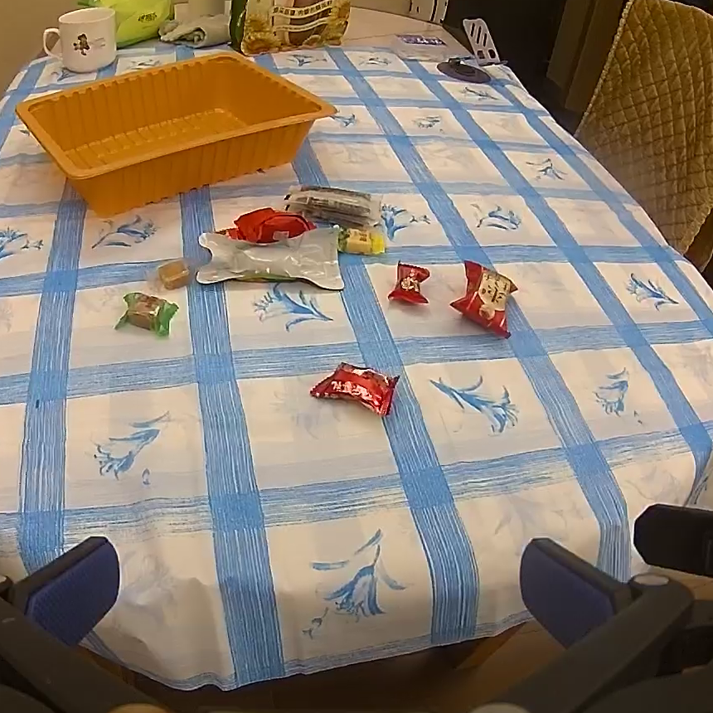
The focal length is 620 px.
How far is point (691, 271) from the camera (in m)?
0.578
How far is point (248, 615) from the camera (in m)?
0.317
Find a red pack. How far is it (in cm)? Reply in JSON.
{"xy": [264, 225], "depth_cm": 49.1}
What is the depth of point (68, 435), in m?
0.367
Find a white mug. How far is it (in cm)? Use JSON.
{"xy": [84, 38], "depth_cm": 71.2}
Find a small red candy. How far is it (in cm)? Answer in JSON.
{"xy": [490, 288], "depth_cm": 46.0}
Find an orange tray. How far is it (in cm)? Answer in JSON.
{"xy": [135, 139], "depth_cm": 62.0}
